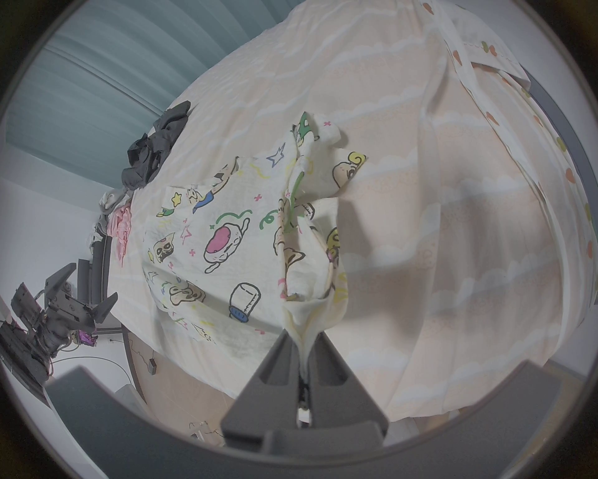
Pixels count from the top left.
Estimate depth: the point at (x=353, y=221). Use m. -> Roughly 0.128 meters from the viewpoint.
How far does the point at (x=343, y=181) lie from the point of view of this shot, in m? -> The depth is 0.133 meters.
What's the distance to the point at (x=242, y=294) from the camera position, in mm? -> Roughly 114 millimeters from the viewpoint.
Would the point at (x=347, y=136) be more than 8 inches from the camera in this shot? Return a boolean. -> false
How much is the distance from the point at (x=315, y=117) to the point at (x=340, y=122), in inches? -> Estimated: 1.2 inches.
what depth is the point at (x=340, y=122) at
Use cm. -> 14.4 centimeters.
